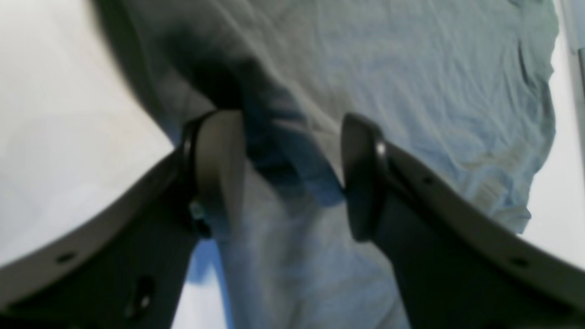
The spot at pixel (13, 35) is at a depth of 92 mm.
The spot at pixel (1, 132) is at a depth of 92 mm.
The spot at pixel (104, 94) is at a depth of 108 mm.
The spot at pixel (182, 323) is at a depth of 128 mm.
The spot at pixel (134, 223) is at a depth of 65 mm.
